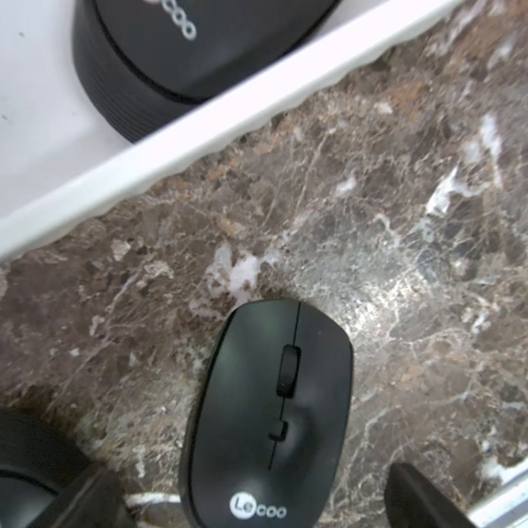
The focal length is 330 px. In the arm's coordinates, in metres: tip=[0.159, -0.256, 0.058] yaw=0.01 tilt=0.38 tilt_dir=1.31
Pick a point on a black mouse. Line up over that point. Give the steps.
Black mouse: pixel (267, 425)
Spot straight below the gripper: (245, 440)
Error right in the picture ~ 0.007 m
Error up in the picture ~ 0.004 m
Picture right, in the arm's axes = (cos(yaw), sin(yaw)) = (cos(0.01), sin(0.01)) = (1.000, 0.010)
Picture up, in the arm's axes = (-sin(yaw), cos(yaw)) = (-0.010, 1.000)
Move = error right * picture right + error up * picture up = 0.007 * (1.000, 0.010) + 0.004 * (-0.010, 1.000) = (0.007, 0.004) m
Goal = tip + move = (0.159, -0.256) + (0.007, 0.004) = (0.166, -0.252) m
Distance to move = sqrt(0.007**2 + 0.004**2) = 0.008 m
Lined up before moving (within 0.02 m)? 0.008 < 0.02, so yes
